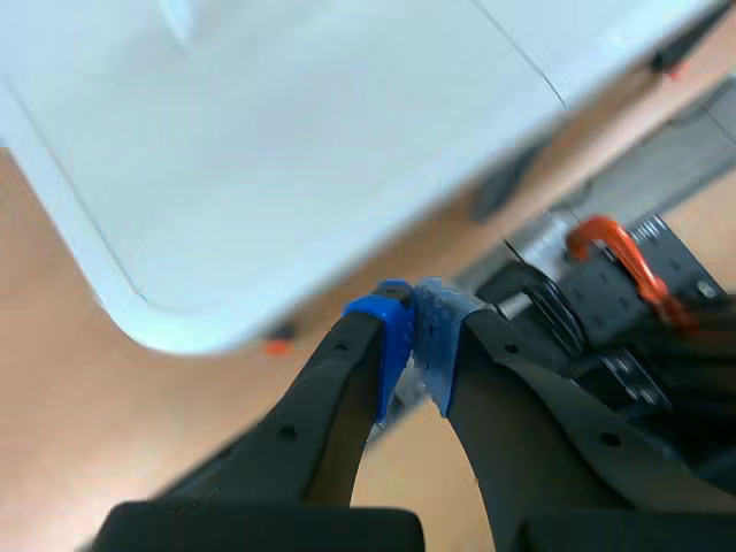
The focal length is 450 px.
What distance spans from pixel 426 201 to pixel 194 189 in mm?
135

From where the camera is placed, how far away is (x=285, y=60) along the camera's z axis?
271mm

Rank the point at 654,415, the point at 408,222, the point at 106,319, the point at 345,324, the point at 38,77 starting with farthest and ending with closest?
the point at 106,319 → the point at 654,415 → the point at 38,77 → the point at 408,222 → the point at 345,324

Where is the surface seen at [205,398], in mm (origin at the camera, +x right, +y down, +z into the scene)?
(-172, 118, 465)

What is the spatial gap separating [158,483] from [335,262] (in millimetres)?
359

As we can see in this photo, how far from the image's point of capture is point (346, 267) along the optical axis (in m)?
0.25

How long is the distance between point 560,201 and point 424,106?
258 millimetres

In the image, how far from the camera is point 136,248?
261 millimetres

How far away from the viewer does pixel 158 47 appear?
280 mm

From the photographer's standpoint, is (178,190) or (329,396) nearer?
(329,396)

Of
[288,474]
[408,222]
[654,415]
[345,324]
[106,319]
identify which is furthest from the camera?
[106,319]

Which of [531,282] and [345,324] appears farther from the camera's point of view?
[531,282]

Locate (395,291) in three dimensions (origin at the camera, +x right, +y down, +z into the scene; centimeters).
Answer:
(0.6, 0.2, 12.2)

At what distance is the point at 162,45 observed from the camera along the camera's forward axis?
28.0 cm

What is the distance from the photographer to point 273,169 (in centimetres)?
26.2

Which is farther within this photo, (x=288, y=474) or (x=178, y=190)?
(x=178, y=190)

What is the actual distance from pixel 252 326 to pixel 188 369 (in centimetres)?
25.9

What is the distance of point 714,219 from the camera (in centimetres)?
43.7

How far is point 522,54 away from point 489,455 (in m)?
0.24

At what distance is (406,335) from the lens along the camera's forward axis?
121 millimetres

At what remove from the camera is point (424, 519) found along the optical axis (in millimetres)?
415

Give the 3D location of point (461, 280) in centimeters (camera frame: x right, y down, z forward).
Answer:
(9.1, -0.5, 46.0)

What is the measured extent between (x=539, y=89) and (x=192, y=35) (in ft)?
0.70
